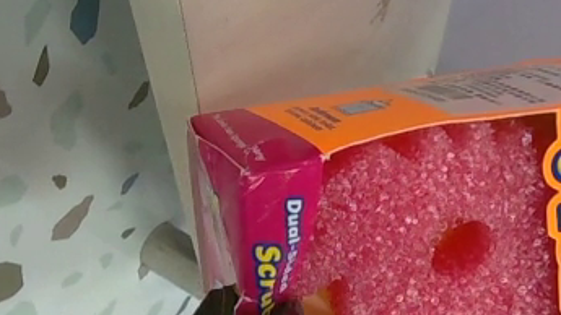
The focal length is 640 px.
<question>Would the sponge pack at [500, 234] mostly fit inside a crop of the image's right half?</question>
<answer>yes</answer>
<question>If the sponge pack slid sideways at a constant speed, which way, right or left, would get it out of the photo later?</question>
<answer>left</answer>
